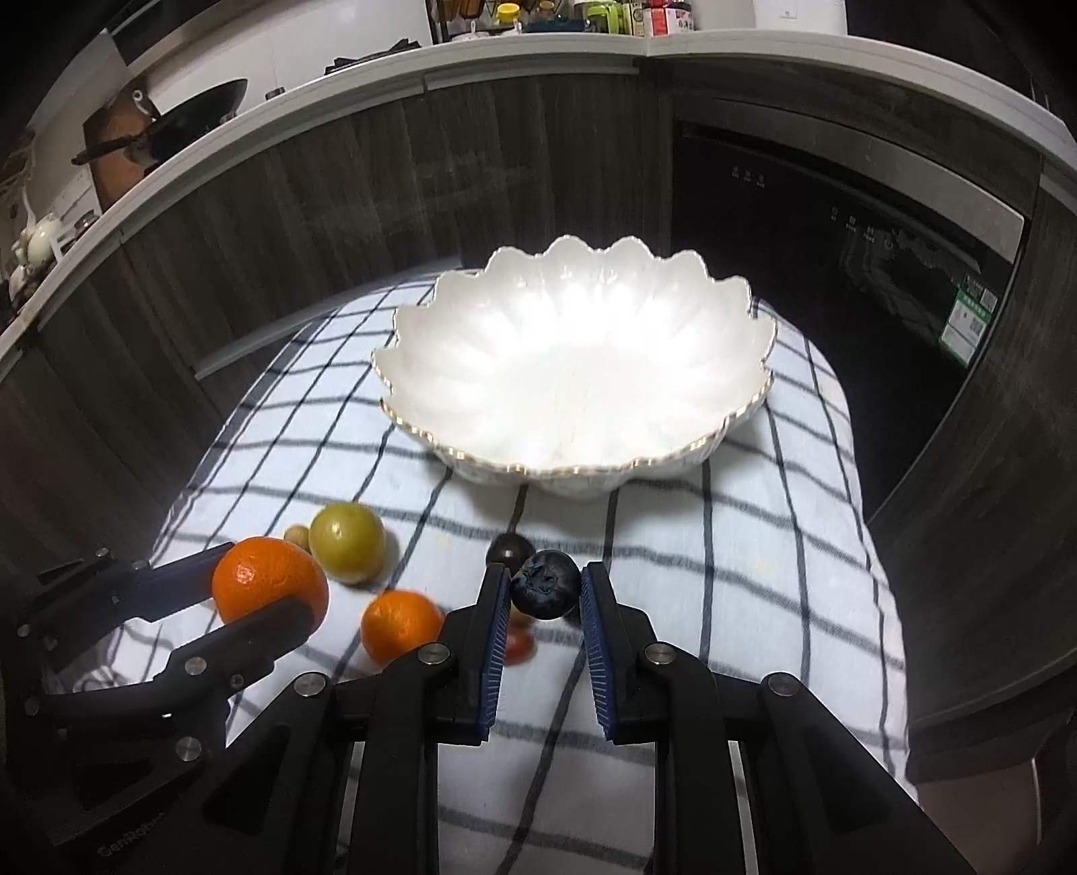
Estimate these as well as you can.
Scanning sideways across the image, starting from which edge, right or left, would the larger round fruit near (256, 572) turn up sooner?
A. left
B. right

A. left

If the larger round fruit near (256, 572) were stacked directly on top of the blueberry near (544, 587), which way would the larger round fruit near (256, 572) have to shift sideways in the image: right or left?
A. right
B. left

A. right

